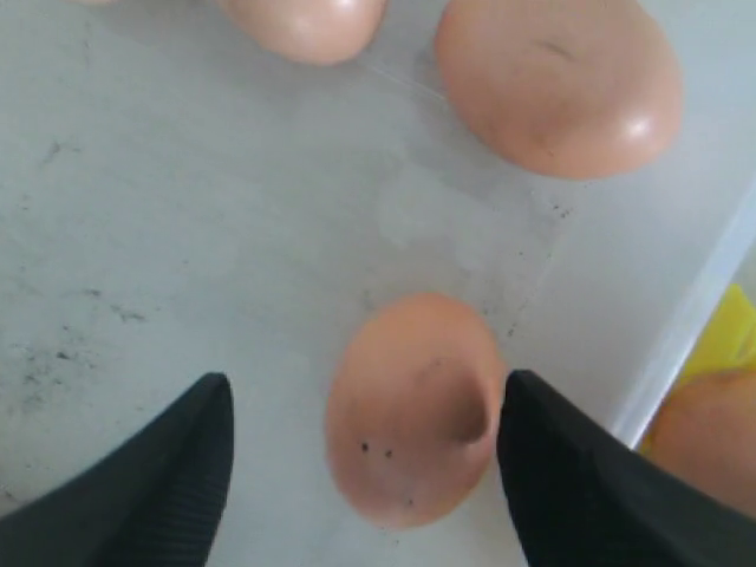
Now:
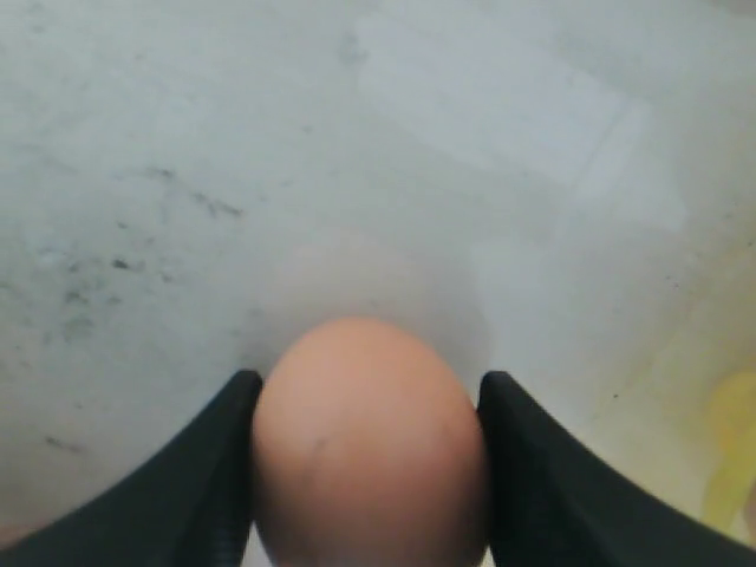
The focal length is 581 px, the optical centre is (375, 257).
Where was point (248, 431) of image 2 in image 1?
on the gripper
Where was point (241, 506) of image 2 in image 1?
on the gripper
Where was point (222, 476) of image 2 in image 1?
on the gripper
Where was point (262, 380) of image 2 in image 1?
on the gripper
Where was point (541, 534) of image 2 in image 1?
on the gripper
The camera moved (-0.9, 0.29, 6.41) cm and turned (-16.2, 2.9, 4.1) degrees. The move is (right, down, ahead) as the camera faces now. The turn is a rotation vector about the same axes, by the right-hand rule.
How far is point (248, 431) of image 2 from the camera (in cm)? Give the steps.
Match in image 1: it moves with the camera, so can't triangulate
Estimated depth ≈ 10.1 cm
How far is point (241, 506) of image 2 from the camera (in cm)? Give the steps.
Match in image 1: it moves with the camera, so can't triangulate
Estimated depth ≈ 10.0 cm
